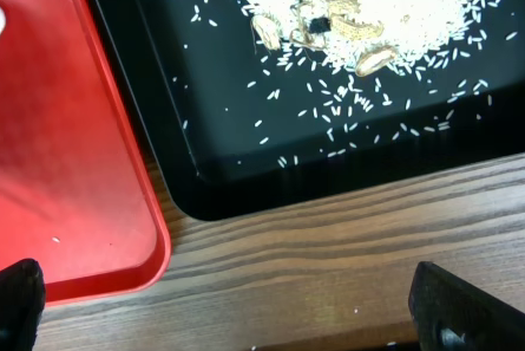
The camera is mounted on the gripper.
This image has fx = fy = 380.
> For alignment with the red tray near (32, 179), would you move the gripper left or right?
Confirmed: left.
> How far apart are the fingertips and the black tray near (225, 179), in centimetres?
The gap is 18.5 centimetres.
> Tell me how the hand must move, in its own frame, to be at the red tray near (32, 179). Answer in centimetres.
Measured from the fingertips in the gripper's own frame, the red tray near (32, 179) lies 15.4 centimetres left, 8.2 centimetres down and 18.7 centimetres forward.
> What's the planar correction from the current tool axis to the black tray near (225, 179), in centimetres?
The gripper should go 0.2 centimetres left and 7.2 centimetres down.
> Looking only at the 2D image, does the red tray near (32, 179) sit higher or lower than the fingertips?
In the 2D image, the red tray near (32, 179) appears higher than the fingertips.
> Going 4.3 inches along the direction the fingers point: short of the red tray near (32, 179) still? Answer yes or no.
Yes
